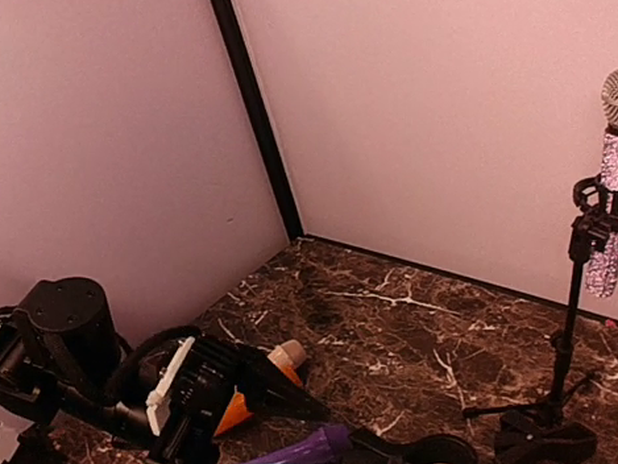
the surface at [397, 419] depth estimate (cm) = 57.5
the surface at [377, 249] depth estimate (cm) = 95.5
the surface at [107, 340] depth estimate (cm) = 27.5
